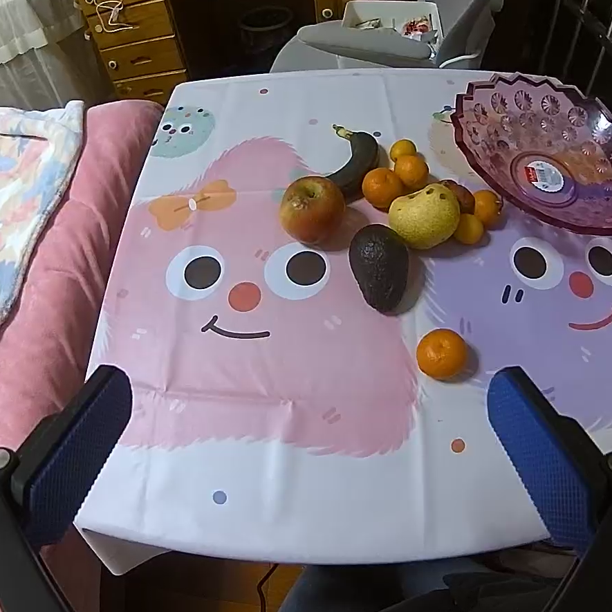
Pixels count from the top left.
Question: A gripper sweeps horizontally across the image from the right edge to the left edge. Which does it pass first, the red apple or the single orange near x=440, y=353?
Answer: the single orange

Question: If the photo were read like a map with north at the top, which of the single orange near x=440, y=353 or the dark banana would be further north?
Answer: the dark banana

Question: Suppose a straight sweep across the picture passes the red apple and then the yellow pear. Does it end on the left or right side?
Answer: right

